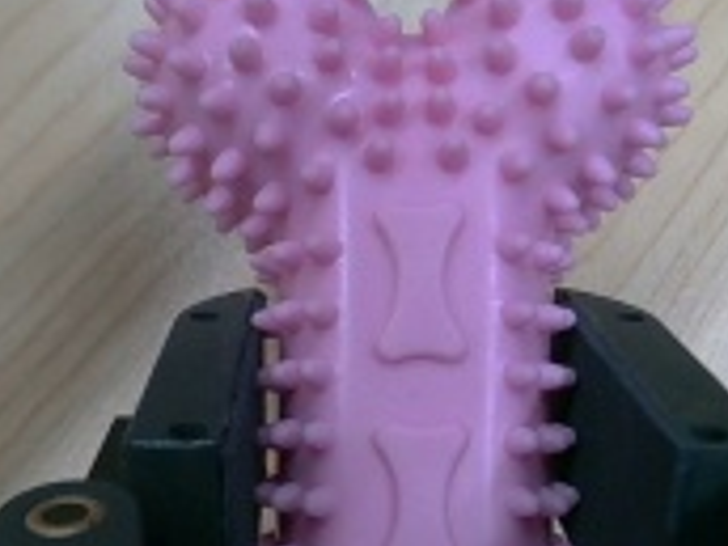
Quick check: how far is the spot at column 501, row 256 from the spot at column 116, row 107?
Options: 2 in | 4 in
4 in
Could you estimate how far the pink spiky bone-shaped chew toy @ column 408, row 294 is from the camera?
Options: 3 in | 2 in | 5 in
3 in
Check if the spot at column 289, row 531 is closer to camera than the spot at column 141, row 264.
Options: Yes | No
Yes
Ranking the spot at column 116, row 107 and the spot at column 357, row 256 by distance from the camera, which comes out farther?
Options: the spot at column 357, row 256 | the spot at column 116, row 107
the spot at column 116, row 107
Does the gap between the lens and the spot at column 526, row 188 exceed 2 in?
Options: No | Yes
Yes
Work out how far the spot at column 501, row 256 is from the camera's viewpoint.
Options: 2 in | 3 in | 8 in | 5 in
3 in
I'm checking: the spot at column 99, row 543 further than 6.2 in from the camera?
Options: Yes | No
No
